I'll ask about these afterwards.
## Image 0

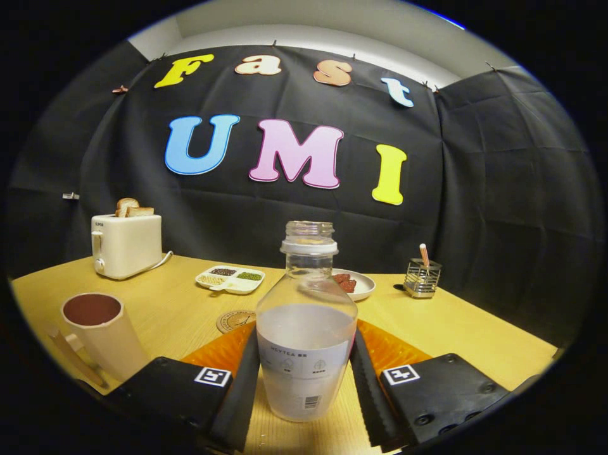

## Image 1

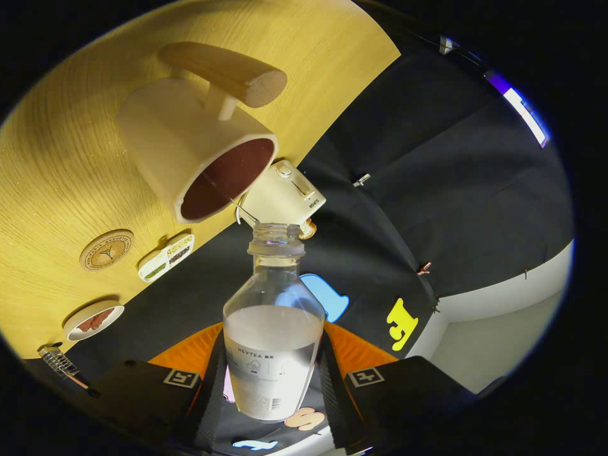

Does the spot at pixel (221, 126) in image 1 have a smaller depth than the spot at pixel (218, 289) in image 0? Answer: yes
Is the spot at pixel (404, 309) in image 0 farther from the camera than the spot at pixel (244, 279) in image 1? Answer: no
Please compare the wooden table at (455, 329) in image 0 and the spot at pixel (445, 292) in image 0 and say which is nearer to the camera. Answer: the wooden table at (455, 329) in image 0
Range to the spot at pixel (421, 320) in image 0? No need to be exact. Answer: 12 inches
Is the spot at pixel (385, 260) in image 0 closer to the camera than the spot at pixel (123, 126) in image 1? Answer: no
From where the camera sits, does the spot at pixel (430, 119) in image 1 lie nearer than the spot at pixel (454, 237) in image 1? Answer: yes
